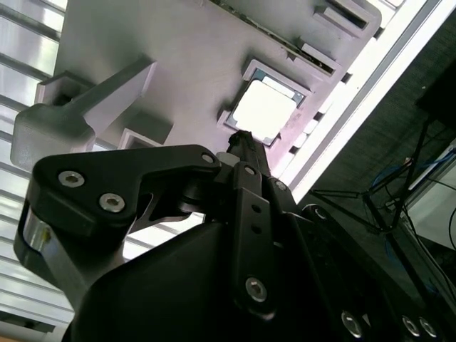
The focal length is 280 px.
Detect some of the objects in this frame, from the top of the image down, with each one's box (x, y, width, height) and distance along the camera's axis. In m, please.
- black metal tripod: [309, 119, 136, 202]; 1.085 m
- black metal tripod: [14, 132, 442, 210]; 0.073 m

